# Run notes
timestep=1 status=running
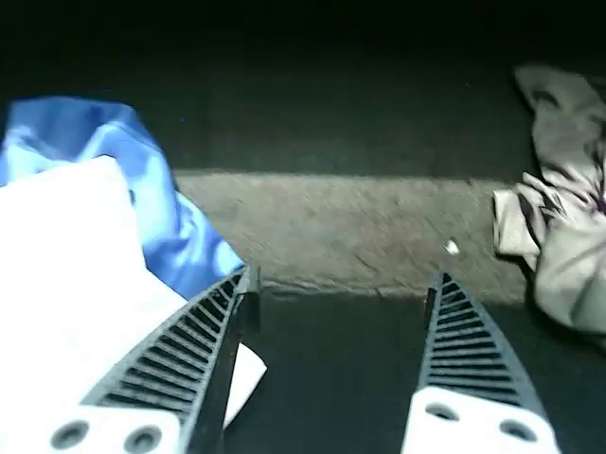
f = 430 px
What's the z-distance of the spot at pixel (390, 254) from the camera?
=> 36.9cm
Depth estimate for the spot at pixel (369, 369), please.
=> 34.1cm
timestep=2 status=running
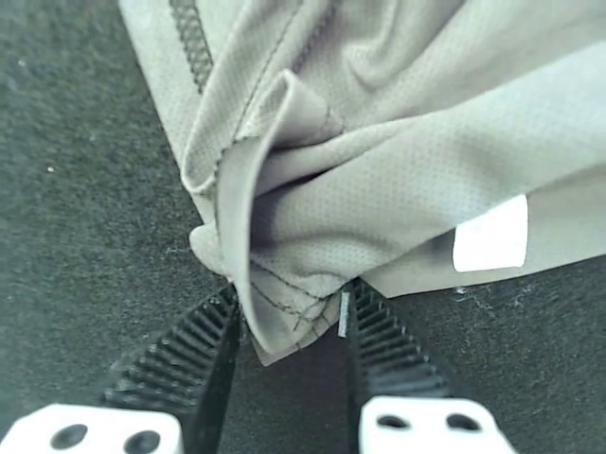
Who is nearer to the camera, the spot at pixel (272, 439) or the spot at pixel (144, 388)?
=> The spot at pixel (144, 388)
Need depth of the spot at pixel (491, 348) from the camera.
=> 16.6cm
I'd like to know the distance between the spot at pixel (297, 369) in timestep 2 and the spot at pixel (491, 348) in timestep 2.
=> 7.5cm
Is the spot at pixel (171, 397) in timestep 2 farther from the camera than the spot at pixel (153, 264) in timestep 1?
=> No
